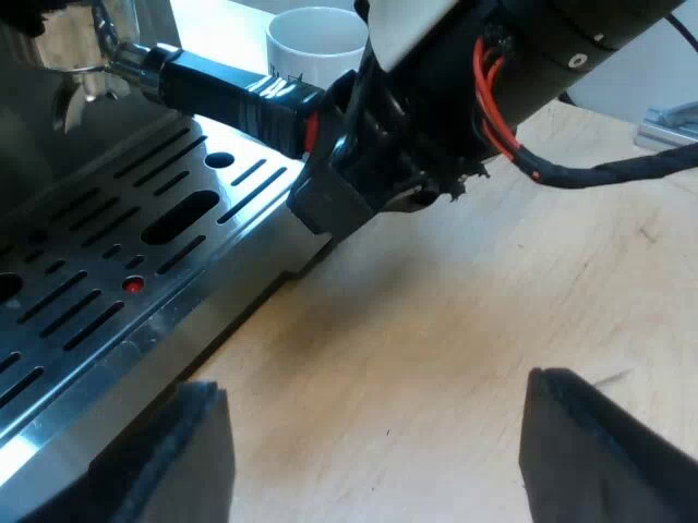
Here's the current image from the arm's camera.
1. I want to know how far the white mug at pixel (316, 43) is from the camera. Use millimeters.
Approximately 521 mm.
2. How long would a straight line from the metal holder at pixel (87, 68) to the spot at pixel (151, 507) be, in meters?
About 0.274 m, straight-line.
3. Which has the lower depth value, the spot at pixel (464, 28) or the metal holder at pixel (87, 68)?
The spot at pixel (464, 28), by the look of it.
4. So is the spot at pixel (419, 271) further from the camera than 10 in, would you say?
yes
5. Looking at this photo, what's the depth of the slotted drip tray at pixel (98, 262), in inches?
Its depth is about 13.8 in.
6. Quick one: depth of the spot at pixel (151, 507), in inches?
3.2 in.
